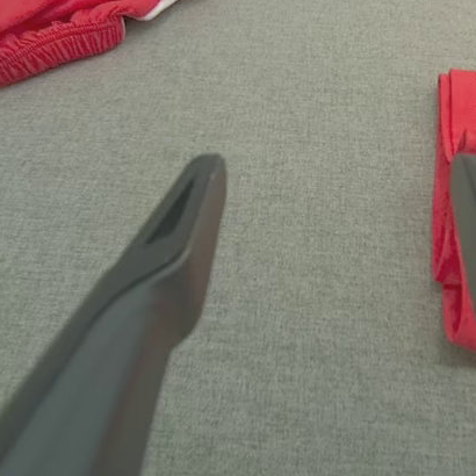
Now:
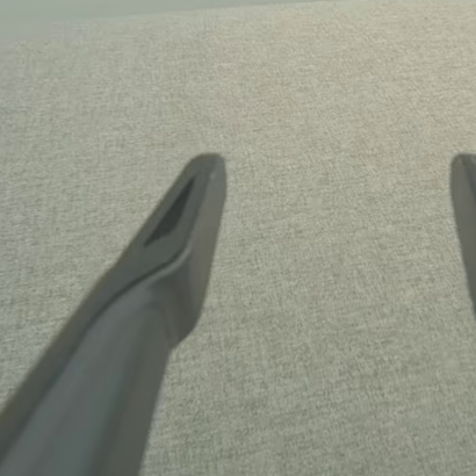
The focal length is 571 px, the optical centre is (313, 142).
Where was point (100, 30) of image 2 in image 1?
out of view
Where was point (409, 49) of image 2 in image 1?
out of view
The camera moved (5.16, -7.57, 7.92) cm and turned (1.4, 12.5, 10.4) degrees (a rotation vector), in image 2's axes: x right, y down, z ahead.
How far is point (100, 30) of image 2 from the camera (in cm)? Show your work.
Same point in image 1: out of view, so can't triangulate
Estimated depth ≈ 41.5 cm
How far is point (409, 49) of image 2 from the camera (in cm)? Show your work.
Same point in image 1: out of view, so can't triangulate
Estimated depth ≈ 38.3 cm
